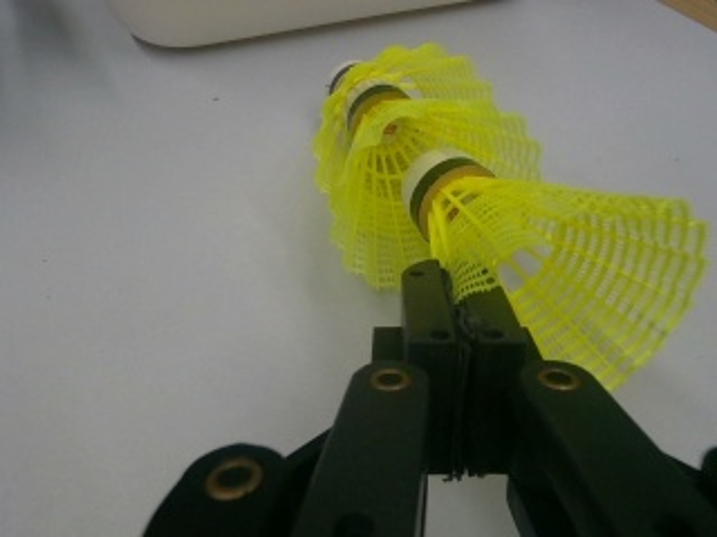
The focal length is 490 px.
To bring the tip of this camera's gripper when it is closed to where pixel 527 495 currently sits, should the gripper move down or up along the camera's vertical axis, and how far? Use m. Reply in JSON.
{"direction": "down", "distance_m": 0.027}

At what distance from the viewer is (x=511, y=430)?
7.6cm

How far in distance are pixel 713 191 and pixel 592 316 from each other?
0.12m

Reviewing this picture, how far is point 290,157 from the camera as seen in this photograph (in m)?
0.20

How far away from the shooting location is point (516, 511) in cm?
7.2

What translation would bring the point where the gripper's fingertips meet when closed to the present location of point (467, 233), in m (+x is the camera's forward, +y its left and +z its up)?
(0.004, -0.007, 0.015)

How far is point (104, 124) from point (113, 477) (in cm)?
15.1

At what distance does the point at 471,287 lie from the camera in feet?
0.31

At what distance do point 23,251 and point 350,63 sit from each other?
0.14 metres

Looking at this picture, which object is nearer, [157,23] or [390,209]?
[390,209]

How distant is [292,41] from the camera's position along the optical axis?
261 mm

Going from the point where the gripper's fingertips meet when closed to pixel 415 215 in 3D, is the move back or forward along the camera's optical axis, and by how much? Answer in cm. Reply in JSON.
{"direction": "forward", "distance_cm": 2.7}

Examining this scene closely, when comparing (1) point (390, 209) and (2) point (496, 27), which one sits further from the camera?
(2) point (496, 27)

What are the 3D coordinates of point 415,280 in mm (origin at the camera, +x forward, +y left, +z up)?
(97, -12, -2)

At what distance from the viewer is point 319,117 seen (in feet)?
0.72

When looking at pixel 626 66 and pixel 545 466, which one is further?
pixel 626 66

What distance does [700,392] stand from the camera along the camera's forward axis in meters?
0.14

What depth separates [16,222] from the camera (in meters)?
0.18

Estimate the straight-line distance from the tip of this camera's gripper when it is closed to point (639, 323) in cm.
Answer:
5.9

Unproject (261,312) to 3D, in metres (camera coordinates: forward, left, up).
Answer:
(0.156, 0.030, -0.014)

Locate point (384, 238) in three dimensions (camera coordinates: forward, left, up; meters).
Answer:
(0.166, -0.009, 0.010)

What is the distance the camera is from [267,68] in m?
0.24

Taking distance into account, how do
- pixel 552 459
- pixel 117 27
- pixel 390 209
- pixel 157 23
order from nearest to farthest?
pixel 552 459 → pixel 390 209 → pixel 157 23 → pixel 117 27

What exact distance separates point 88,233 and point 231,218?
0.157 ft

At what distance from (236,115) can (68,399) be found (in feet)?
0.44

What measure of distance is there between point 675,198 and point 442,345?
16.9cm

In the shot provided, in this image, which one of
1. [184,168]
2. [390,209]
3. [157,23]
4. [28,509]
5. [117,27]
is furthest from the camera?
[117,27]
